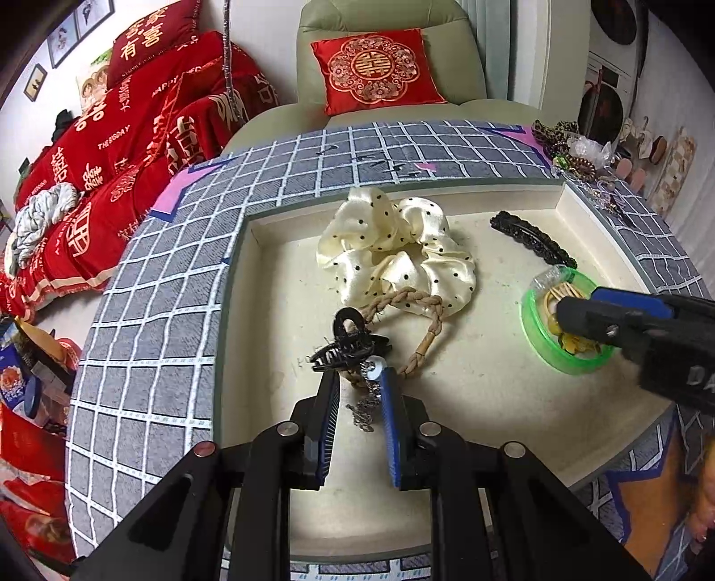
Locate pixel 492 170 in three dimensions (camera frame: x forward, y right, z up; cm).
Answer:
(26.1, 15.0, 15.5)

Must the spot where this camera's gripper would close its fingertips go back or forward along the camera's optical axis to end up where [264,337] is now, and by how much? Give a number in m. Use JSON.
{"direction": "forward", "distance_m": 0.032}

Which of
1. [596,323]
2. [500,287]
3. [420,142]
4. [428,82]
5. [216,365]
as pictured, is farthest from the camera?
[428,82]

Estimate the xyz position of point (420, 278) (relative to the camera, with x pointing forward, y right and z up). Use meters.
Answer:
(0.145, 0.032, 0.015)

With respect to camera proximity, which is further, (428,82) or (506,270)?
(428,82)

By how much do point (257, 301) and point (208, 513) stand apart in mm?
144

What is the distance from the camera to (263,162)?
1.070ft

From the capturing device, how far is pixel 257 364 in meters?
0.151

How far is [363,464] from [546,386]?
4.31 inches

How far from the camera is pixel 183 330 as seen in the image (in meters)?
0.177

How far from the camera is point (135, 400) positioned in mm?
145

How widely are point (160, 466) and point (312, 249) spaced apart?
7.54 inches

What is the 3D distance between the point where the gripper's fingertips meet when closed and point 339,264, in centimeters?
6.3

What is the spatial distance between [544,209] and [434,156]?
5.53 inches

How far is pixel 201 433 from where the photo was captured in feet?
0.436

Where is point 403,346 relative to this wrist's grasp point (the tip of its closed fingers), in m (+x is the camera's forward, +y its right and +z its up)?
(0.020, 0.024, 0.012)

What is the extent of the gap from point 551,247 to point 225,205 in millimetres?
321

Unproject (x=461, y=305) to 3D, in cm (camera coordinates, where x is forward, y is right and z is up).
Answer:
(15.3, 5.9, 0.0)

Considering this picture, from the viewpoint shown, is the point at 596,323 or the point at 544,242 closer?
the point at 596,323

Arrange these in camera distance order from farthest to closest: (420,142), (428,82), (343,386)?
(428,82) > (420,142) > (343,386)

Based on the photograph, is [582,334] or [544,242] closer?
[582,334]

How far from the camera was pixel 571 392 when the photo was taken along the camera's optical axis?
0.399 ft

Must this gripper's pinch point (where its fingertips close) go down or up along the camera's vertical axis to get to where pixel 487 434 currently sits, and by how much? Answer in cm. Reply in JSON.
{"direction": "down", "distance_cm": 3.1}

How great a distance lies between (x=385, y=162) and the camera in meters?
0.278

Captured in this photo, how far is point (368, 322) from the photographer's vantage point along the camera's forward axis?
147 mm

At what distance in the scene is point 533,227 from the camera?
7.32 inches

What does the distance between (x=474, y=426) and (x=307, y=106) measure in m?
0.982
